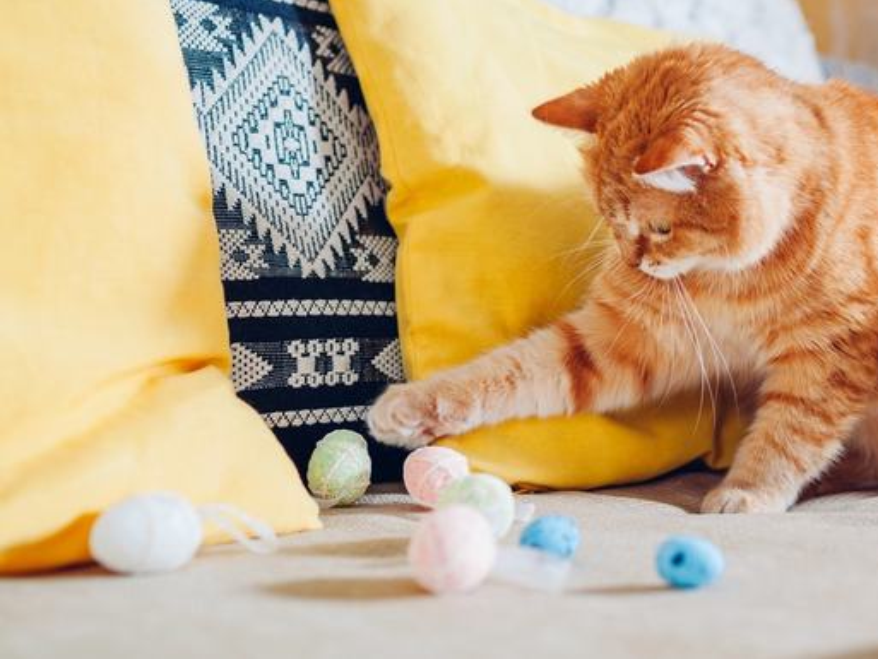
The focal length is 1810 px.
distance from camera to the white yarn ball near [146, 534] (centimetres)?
88.0 cm

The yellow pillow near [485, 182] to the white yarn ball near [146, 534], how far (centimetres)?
34.1 cm

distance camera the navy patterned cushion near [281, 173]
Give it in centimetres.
109.4 cm

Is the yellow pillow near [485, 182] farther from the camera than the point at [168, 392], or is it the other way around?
the yellow pillow near [485, 182]

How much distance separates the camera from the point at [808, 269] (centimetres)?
111.6 cm

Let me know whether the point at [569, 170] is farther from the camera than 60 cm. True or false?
true

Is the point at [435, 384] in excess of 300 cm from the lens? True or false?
false

